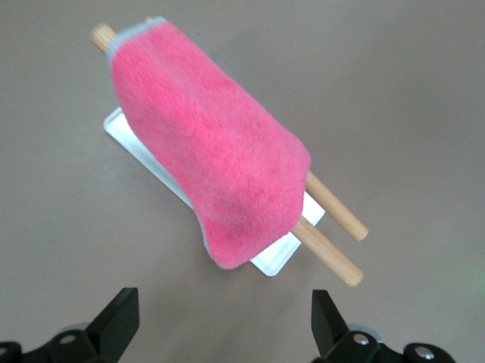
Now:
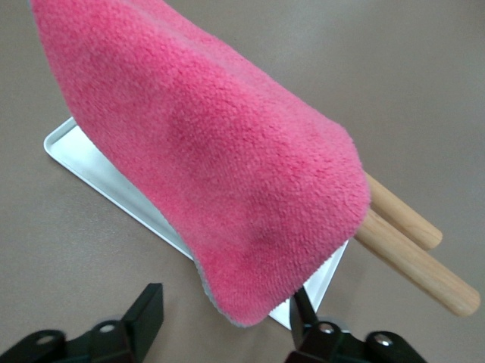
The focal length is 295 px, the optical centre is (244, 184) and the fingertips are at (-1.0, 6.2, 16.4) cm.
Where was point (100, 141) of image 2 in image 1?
[146, 142]
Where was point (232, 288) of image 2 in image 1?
[219, 246]
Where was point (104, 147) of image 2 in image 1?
[148, 146]
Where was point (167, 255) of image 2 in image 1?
[184, 211]
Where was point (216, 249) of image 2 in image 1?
[213, 221]
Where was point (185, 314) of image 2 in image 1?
[192, 252]
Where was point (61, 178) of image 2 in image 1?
[114, 148]
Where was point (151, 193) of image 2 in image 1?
[176, 177]
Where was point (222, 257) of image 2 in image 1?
[216, 226]
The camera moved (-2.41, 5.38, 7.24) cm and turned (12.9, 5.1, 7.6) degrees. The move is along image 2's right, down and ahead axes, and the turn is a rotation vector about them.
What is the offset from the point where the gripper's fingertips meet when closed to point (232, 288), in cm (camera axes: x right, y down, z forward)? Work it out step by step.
Same point in image 1: (219, 246)
Lens distortion: small
With the camera's turn undone = (219, 246) rotated by (-12.9, -5.1, -7.6) degrees = (203, 326)
Disparity in y = 326 − 288 = 38 px
Pixels from centre = 326 − 184 = 142 px
Depth = (focal length × move down − pixels from centre × move ahead) ÷ disparity = (295 × 5.38 − 142 × 7.24) ÷ 38 = (1587.1 − 1028.08) ÷ 38 = 559.02 ÷ 38 = 14.7 cm
Right of the camera = (x − centre x) × depth ÷ focal length = (232 − 244) × 14.7 ÷ 295 = -0.6 cm
Down from the camera = (y − centre y) × depth ÷ focal length = (288 − 184) × 14.7 ÷ 295 = 5.2 cm
From the fingertips = (right, down, depth) − fingertips = (-0.6, 5.2, 14.7) − (-1.0, 6.2, 16.4) = (0.4, -1.0, -1.7) cm
Is that point where the fingertips would close? maybe
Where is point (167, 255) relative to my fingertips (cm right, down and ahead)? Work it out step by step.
Same point in image 1: (184, 211)
Lens distortion: small
With the camera's turn undone = (184, 211) rotated by (-12.9, -5.1, -7.6) degrees = (161, 292)
Disparity in y = 292 − 255 = 37 px
Pixels from centre = 292 − 184 = 108 px
Depth = (focal length × move down − pixels from centre × move ahead) ÷ disparity = (295 × 5.38 − 108 × 7.24) ÷ 37 = (1587.1 − 781.92) ÷ 37 = 805.18 ÷ 37 = 21.8 cm
Right of the camera = (x − centre x) × depth ÷ focal length = (167 − 244) × 21.8 ÷ 295 = -5.7 cm
Down from the camera = (y − centre y) × depth ÷ focal length = (255 − 184) × 21.8 ÷ 295 = 5.2 cm
From the fingertips = (right, down, depth) − fingertips = (-5.7, 5.2, 21.8) − (-1.0, 6.2, 16.4) = (-4.7, -1.0, 5.4) cm
Is that point where the fingertips would close? no
